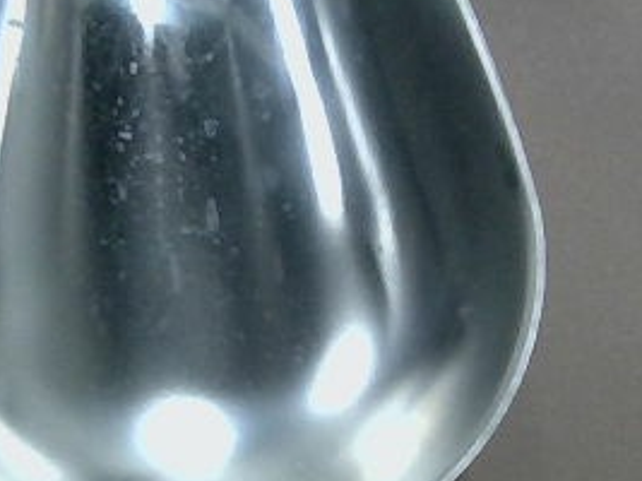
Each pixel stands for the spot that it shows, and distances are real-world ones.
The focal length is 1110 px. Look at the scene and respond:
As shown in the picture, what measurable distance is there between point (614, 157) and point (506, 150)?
2.05 inches

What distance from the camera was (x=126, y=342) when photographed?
17.4 cm

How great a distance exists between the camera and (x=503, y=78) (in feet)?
0.684

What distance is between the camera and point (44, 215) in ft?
0.580

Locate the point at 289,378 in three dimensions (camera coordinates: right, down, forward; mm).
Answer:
(-5, 21, 166)

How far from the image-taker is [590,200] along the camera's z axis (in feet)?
0.673

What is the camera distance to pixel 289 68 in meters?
0.187

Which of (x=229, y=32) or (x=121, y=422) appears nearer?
(x=121, y=422)

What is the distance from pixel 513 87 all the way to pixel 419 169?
44mm

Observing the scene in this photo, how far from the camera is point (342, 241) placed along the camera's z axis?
17.4cm

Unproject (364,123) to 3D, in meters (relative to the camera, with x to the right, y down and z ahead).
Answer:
(0.007, -0.018, 0.180)

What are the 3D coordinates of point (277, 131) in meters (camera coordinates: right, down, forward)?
(-0.007, -0.018, 0.183)

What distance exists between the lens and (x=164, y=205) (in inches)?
7.16

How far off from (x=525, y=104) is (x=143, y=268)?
0.078 m

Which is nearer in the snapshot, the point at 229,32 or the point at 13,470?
the point at 13,470

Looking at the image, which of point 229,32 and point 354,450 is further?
point 229,32

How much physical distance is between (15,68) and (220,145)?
36mm

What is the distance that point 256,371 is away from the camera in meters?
0.169

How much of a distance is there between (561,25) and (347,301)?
7.6 cm

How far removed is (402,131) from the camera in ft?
0.580

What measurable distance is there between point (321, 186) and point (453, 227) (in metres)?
0.024
